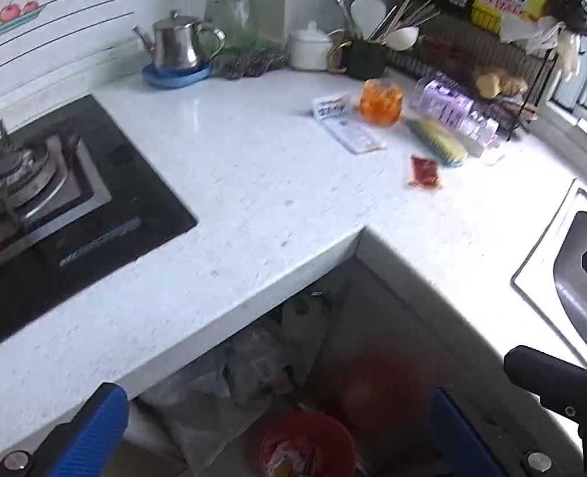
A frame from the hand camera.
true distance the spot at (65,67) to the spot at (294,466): 42.7 inches
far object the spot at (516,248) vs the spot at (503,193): the spot at (503,193)
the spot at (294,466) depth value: 32.2 inches
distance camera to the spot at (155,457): 20.3 inches
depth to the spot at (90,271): 11.3 inches
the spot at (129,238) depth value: 12.3 inches
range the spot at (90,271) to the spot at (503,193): 20.2 inches
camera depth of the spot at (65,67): 19.4 inches
